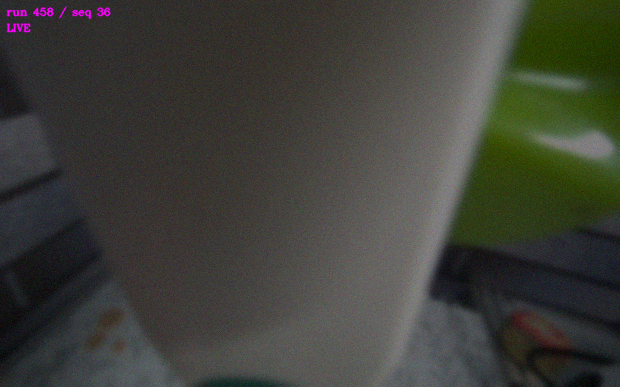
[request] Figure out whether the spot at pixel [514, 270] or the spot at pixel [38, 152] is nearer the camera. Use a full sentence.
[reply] In the depth comparison of the spot at pixel [38, 152] and the spot at pixel [514, 270], the closer one is the spot at pixel [38, 152].
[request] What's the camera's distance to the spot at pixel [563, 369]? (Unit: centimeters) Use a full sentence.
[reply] Along the camera's viewing axis, the spot at pixel [563, 369] is 52.0 centimetres out.
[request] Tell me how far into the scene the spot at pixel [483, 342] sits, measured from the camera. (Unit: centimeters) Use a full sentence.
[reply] The distance from the camera to the spot at pixel [483, 342] is 57.4 centimetres.
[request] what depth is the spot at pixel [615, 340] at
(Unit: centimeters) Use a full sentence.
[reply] In this image, the depth of the spot at pixel [615, 340] is roughly 65.0 centimetres.
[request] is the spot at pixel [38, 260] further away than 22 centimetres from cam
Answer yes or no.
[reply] yes
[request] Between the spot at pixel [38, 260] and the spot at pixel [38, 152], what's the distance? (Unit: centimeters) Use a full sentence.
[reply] The actual distance between the spot at pixel [38, 260] and the spot at pixel [38, 152] is close to 15.9 centimetres.
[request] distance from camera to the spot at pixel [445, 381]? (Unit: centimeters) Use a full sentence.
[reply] In camera coordinates, the spot at pixel [445, 381] has a depth of 49.0 centimetres.
